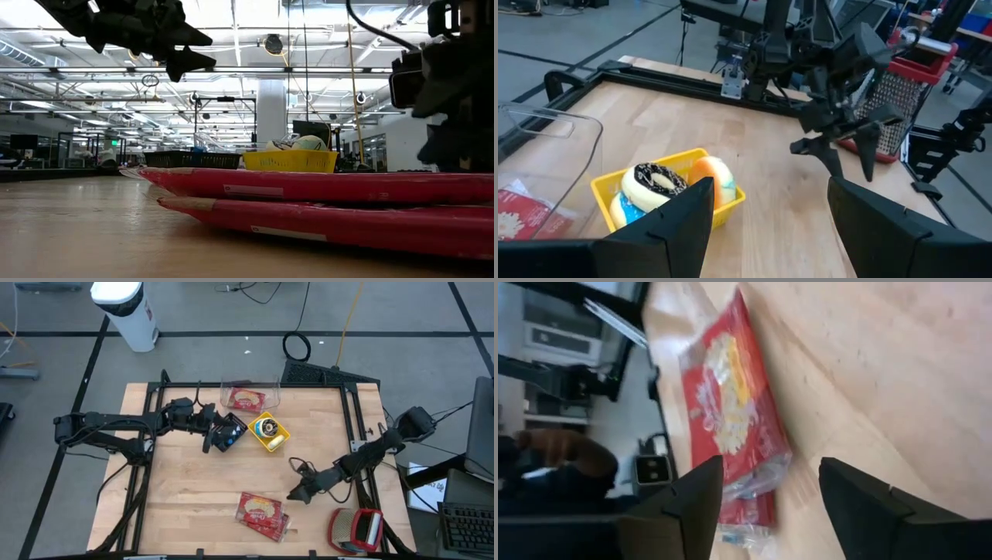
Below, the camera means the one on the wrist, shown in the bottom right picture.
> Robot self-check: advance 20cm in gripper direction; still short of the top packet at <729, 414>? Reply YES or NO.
NO.
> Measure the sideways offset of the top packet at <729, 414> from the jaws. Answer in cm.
I'd say 2.4cm to the left.
